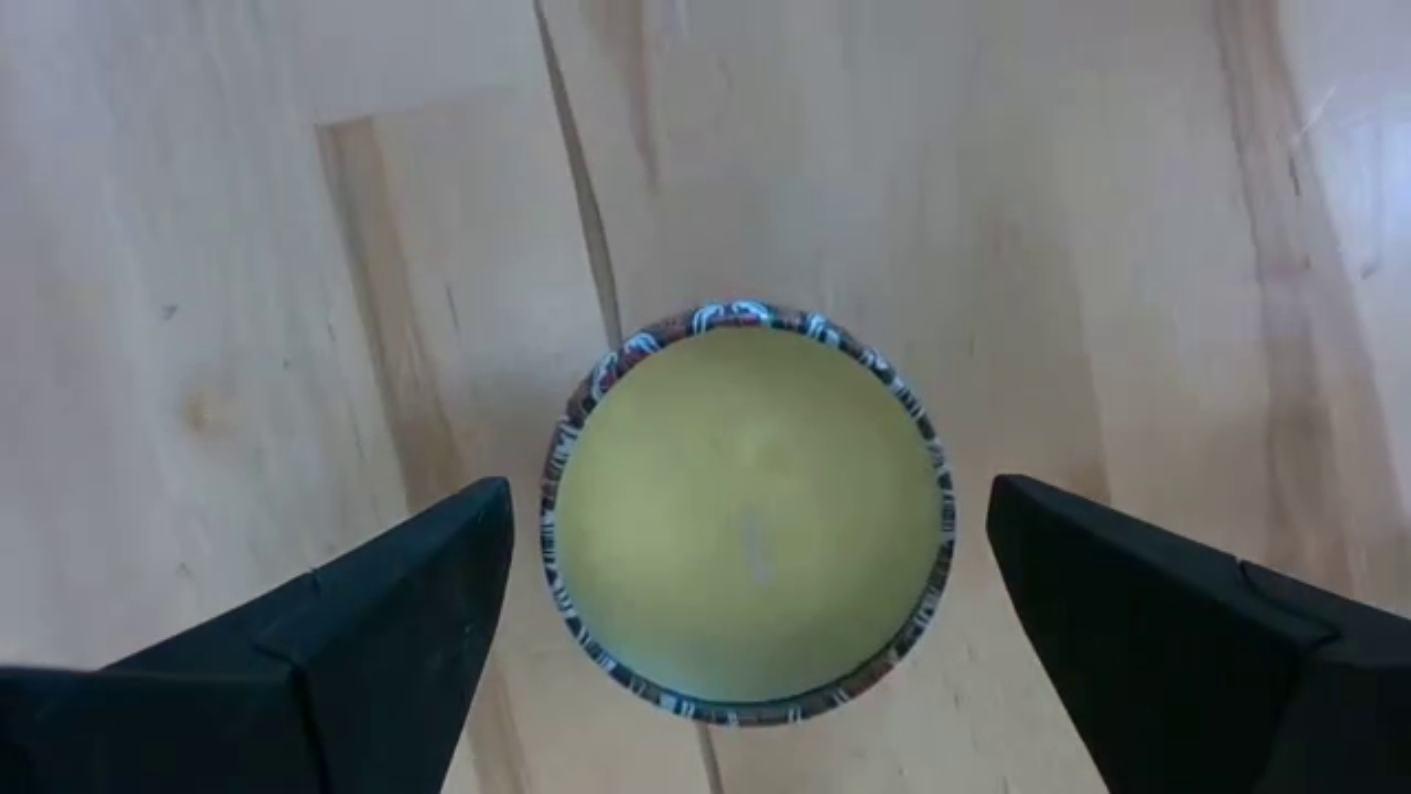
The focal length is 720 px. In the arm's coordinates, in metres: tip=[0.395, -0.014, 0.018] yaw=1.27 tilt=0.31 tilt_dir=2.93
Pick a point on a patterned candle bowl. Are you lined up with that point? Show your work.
Patterned candle bowl: at (748, 510)
Where the gripper would land: (770, 515)
Error right in the image ≈ -0.003 m
Error up in the image ≈ 0.000 m
Image right, in the arm's axes = (cos(yaw), sin(yaw)) = (cos(1.27), sin(1.27)) = (0.296, 0.955)
Image up, in the arm's axes = (-sin(yaw), cos(yaw)) = (-0.955, 0.296)
Move = error right × image right + error up × image up = -0.003 × (0.296, 0.955) + 0.000 × (-0.955, 0.296) = (-0.001, -0.003) m
Target = tip + move = (0.395, -0.014) + (-0.001, -0.003) = (0.394, -0.017) m
Length of the move = √((-0.001)² + (-0.003)²) = 0.003 m
Lined up (within 0.02 m)? 0.003 < 0.02, so yes
